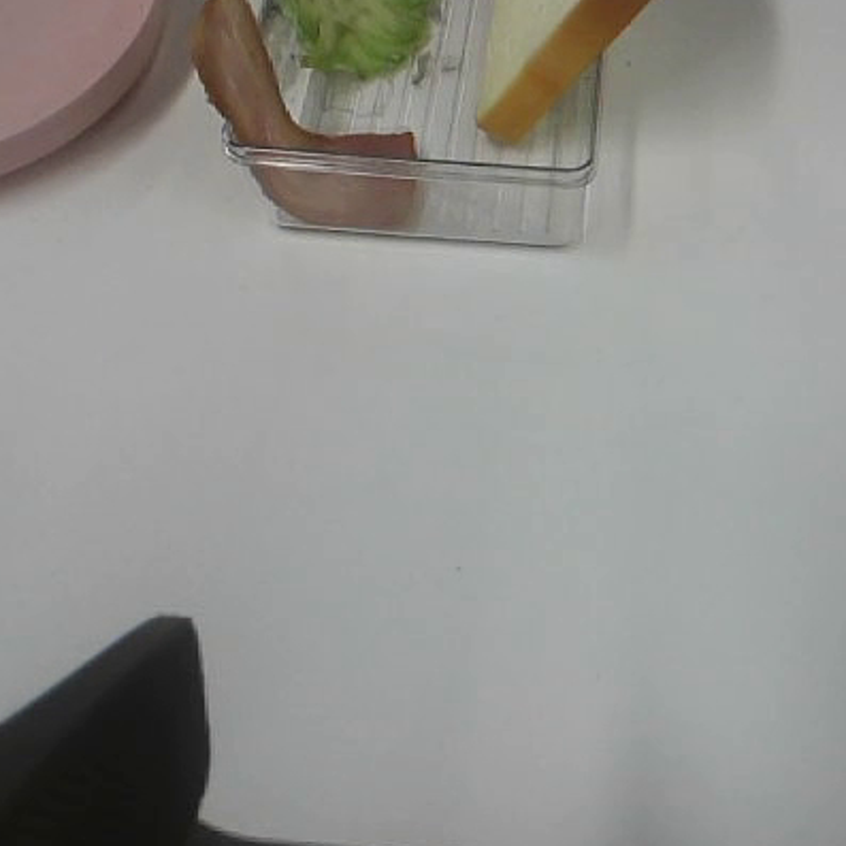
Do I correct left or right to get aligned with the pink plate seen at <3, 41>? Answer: left
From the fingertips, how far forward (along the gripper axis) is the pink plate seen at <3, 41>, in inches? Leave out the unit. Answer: 15.0
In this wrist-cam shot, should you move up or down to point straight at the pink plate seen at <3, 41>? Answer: up
